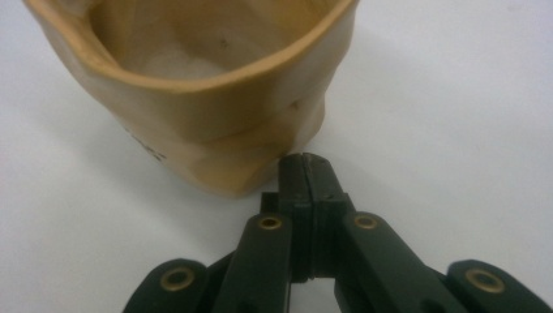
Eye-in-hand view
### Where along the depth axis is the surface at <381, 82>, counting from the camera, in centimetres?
13.9 centimetres.

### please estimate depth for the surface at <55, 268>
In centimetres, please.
10.4 centimetres.

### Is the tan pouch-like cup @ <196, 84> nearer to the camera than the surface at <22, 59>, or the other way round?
The tan pouch-like cup @ <196, 84>.

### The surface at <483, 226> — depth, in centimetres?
11.6 centimetres.

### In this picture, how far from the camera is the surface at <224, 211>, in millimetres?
114 millimetres.

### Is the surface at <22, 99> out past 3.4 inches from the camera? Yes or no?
Yes.

